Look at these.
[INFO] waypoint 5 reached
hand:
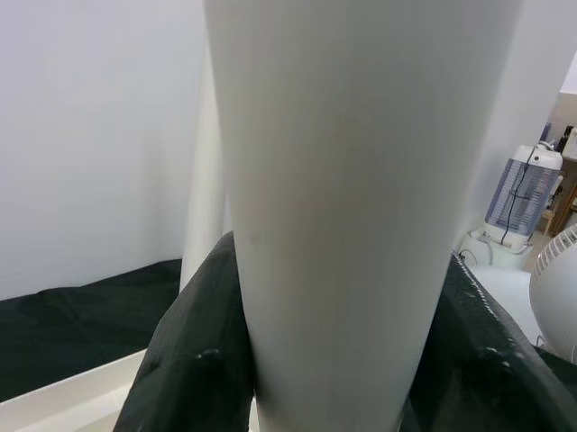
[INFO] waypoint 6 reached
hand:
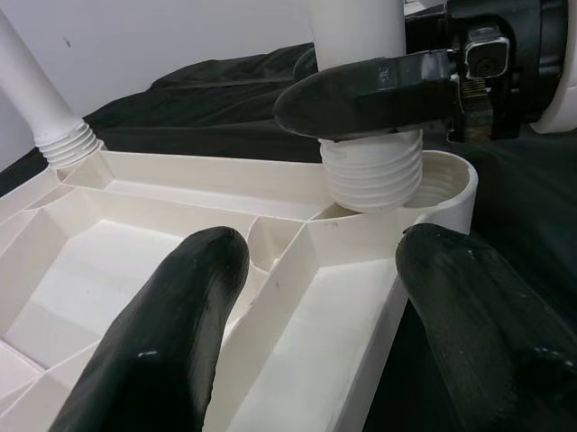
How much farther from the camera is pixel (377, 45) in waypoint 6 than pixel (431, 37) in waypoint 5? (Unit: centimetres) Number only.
6.8
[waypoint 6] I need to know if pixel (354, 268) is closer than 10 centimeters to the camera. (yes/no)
no
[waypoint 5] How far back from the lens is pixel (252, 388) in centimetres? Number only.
6.5
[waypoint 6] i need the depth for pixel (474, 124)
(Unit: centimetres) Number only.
12.3
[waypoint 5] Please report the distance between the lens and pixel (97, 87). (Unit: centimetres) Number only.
47.0
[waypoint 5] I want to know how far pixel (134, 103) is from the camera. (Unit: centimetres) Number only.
50.5
